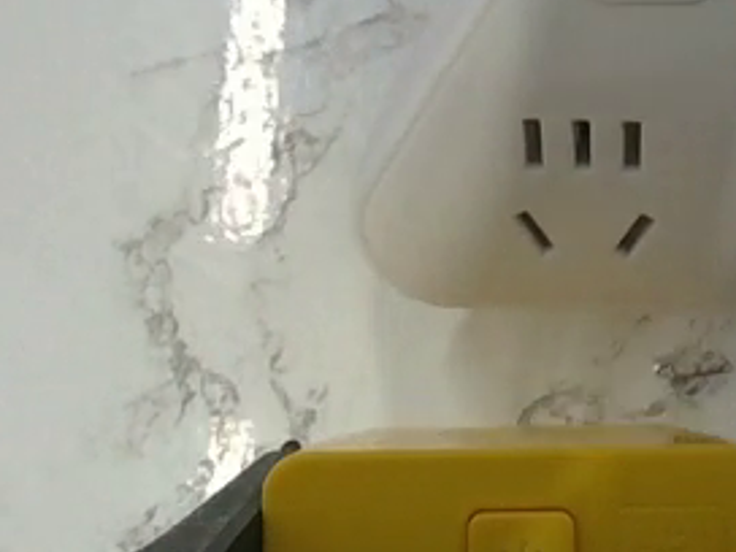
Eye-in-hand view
The point at (315, 534) to the point at (77, 77), how far?
A) 102 mm
B) 181 mm
C) 57 mm
A
Depth check: which is nearer the camera, the point at (480, 290) or the point at (566, 420)?
A) the point at (480, 290)
B) the point at (566, 420)
A
What is the distance between the camera and the point at (315, 534)?
A) 121 mm
B) 735 mm
C) 221 mm
D) 403 mm
A
Find the depth of the point at (77, 77).
A) 388 mm
B) 190 mm
B
Along the viewing direction, how far away is the point at (12, 125)?
A) 56 mm
B) 198 mm
C) 105 mm
D) 370 mm
B
What depth does the camera see the point at (182, 504) at?
A) 231 mm
B) 382 mm
C) 1040 mm
D) 630 mm
A
